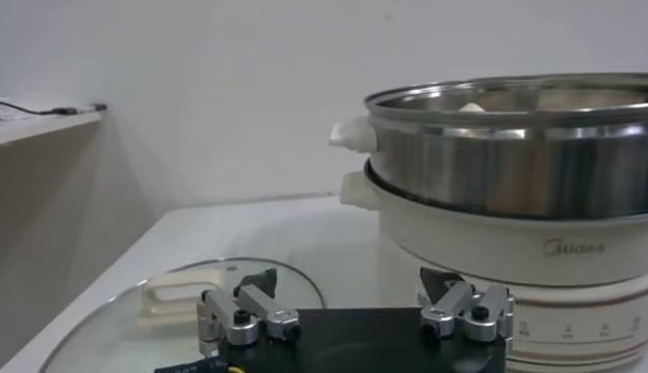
Measured from the camera, the spot at [489, 76] is twenty-six inches away.
The distance separating the spot at [61, 331] and the spot at [489, 76] is roughly thirty inches.
Looking through the camera, the spot at [161, 344] is about sixteen inches away.
Looking at the spot at [400, 21] and the spot at [13, 152], the one further back is the spot at [13, 152].
The distance from the camera to the spot at [61, 331] is seventeen inches.
The distance separating the spot at [414, 80] and the spot at [400, 21] is roughly four inches.
Relative to the camera, the spot at [414, 80] sits at a depth of twenty-seven inches.
The camera sees the spot at [128, 35] at a depth of twenty-seven inches.
